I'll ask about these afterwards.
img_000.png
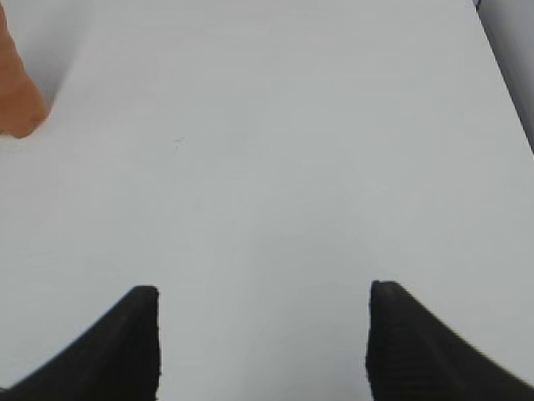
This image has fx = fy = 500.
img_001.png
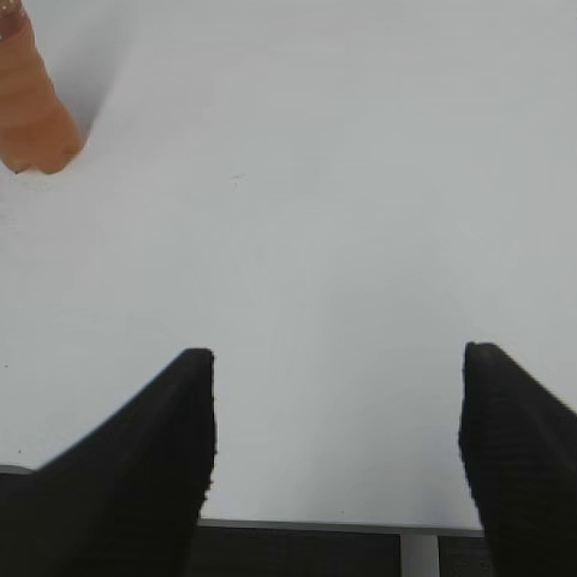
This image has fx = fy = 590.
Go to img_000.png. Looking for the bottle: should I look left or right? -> left
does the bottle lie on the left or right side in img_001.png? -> left
